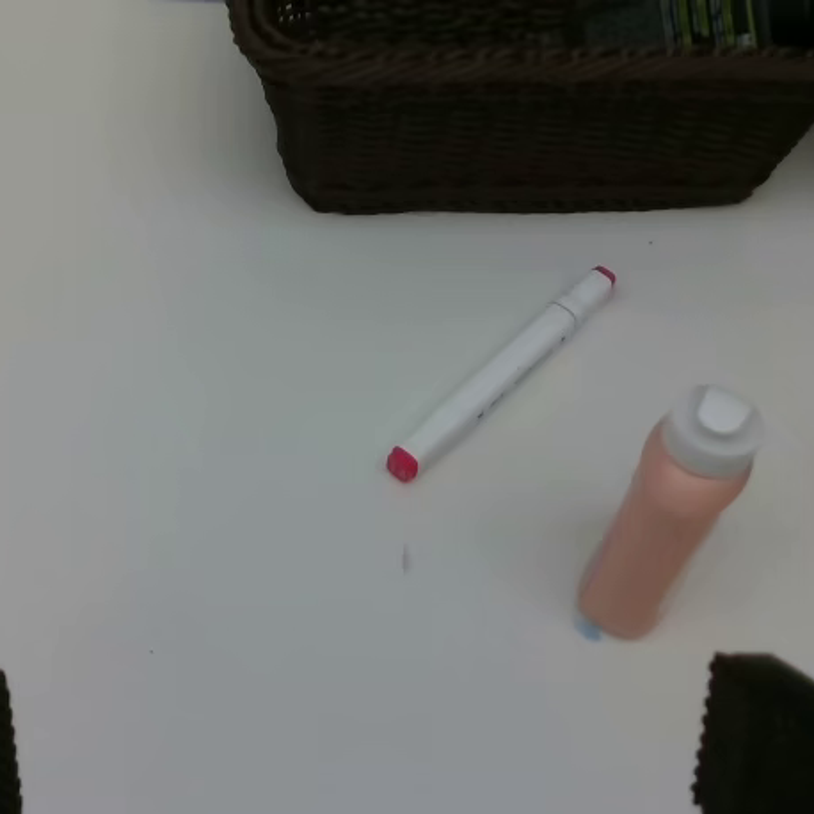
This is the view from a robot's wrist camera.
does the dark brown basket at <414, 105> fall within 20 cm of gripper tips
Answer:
No.
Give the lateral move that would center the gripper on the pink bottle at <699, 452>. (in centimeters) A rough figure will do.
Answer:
Right: 11 cm.
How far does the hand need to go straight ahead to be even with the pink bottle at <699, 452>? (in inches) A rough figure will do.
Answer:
8 in.
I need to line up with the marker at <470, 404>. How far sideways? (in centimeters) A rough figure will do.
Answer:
Right: 6 cm.
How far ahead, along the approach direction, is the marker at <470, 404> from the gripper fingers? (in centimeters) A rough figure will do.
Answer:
32 cm.
